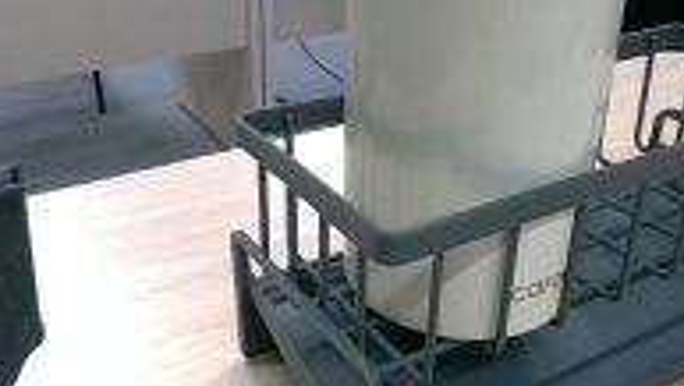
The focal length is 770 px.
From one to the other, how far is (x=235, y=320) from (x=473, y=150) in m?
0.15

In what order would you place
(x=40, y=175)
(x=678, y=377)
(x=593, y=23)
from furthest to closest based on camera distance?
(x=40, y=175)
(x=678, y=377)
(x=593, y=23)

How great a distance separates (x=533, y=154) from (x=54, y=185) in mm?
1730

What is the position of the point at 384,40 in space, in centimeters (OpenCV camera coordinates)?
(1.1, -4.2, 20.8)

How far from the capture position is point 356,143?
0.769 ft

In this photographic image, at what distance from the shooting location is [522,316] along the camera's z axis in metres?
0.24

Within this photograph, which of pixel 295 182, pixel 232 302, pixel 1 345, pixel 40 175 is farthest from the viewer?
pixel 40 175

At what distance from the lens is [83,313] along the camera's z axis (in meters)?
0.32

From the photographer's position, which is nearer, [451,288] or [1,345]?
[1,345]

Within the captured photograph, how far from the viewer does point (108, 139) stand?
2025 mm

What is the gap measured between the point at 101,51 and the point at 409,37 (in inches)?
56.74

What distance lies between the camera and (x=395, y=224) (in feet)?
0.76

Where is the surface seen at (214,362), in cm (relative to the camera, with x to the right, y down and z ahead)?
(-5.0, 6.5, 30.0)

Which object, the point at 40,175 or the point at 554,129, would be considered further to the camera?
the point at 40,175

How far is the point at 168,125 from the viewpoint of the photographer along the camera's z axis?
6.961ft

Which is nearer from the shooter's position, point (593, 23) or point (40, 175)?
point (593, 23)

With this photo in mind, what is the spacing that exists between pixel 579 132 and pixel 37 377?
0.698 feet

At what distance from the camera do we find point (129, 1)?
1.51 meters

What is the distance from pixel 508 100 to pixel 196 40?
59.17 inches

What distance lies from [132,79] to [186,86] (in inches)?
14.58

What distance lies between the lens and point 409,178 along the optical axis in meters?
0.22

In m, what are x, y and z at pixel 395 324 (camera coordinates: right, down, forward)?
(0.018, 0.044, 0.268)

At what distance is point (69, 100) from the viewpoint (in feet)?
7.42
